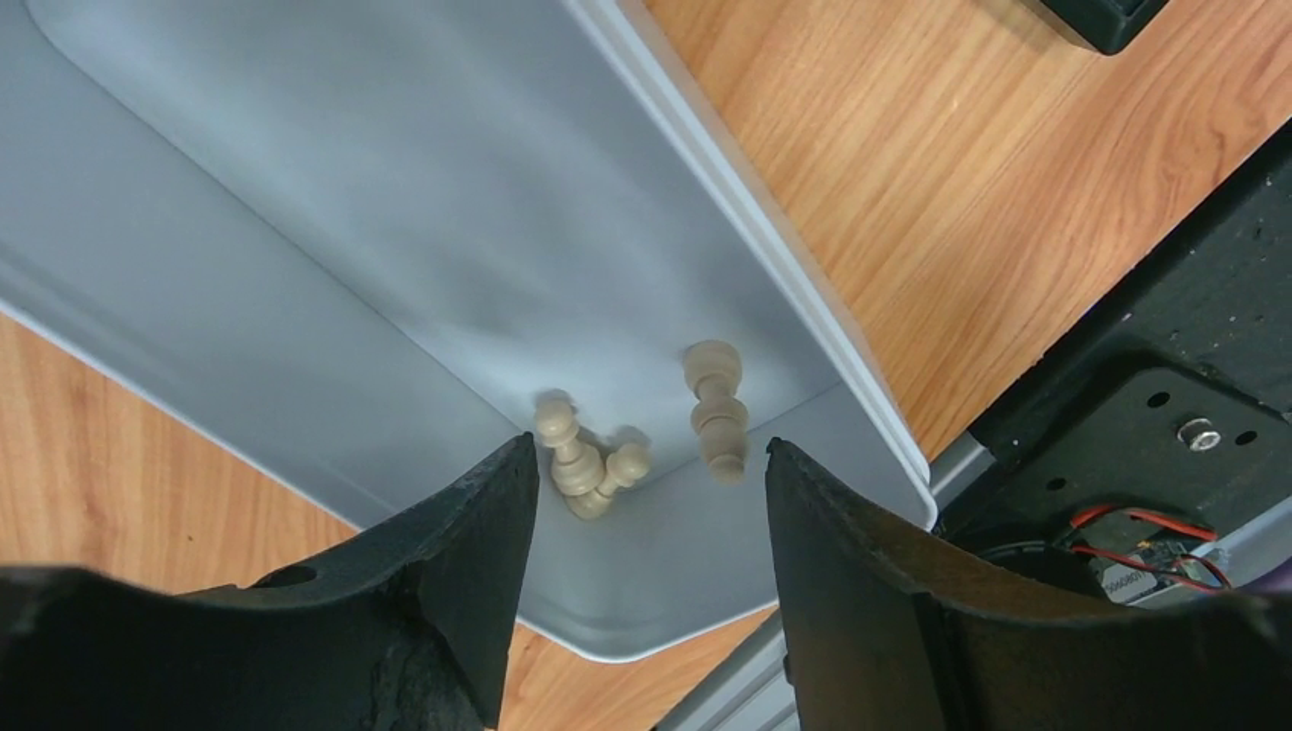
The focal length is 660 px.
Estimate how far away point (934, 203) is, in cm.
16.1
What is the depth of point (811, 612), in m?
0.10
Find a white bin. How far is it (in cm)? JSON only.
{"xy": [383, 217], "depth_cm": 15.7}
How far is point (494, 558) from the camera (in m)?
0.10
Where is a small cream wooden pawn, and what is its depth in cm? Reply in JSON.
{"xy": [710, 364], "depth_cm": 17.9}
